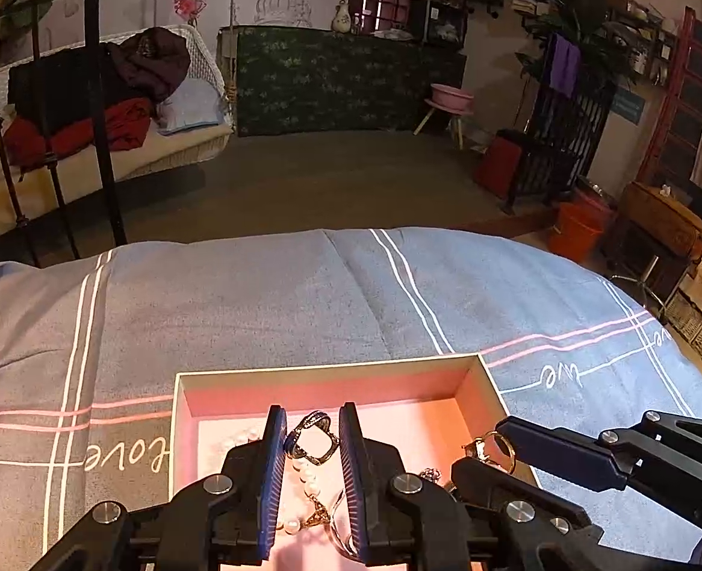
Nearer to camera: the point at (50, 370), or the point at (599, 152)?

point at (50, 370)

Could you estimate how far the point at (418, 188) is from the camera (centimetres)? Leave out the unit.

187.8

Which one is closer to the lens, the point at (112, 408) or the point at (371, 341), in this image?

point at (112, 408)

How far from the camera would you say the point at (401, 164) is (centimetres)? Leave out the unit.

214.1

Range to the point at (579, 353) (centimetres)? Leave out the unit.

32.9

